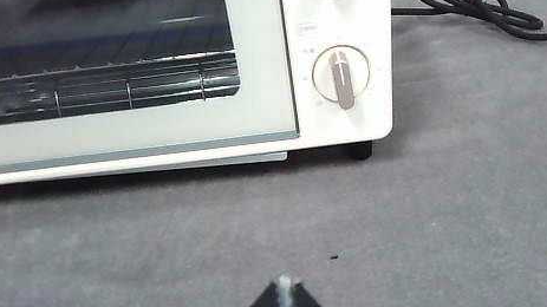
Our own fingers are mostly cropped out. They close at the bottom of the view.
Tell me the distance from the viewpoint to the cream-white oven.
Answer: 348 mm
Should the TCP slide left or right to align with the cream-white oven?
Answer: left
